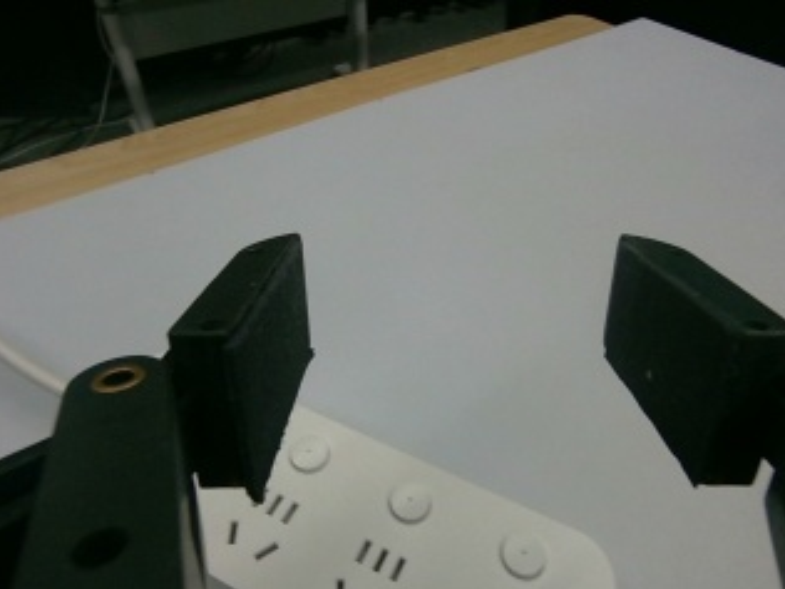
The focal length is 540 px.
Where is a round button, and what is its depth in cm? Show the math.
Location: (522, 552)
Opposite edges: (503, 556), (545, 556)
Apparent span = 545 − 503 = 42 px
True span ≈ 1.4 cm
Depth = focal length × true span / apparent span = 540 × 1.4 / 42 = 18.0 cm
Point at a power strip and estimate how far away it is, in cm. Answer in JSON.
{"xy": [368, 525], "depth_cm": 18.4}
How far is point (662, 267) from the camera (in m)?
0.09
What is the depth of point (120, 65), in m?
1.61
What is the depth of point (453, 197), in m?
0.38
